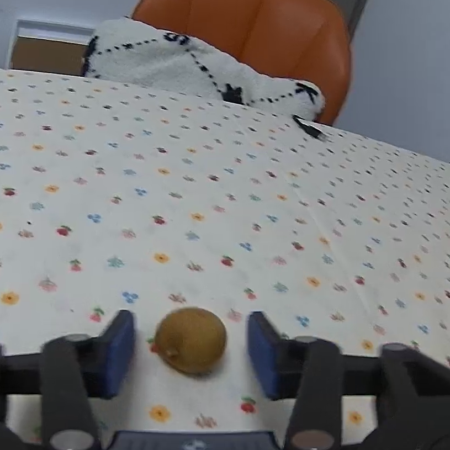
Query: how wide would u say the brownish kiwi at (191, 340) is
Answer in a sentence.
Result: The brownish kiwi at (191, 340) is roughly 2.8 cm across.
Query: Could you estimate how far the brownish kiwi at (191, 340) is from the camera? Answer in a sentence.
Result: The camera sees the brownish kiwi at (191, 340) at a depth of 14.9 cm.
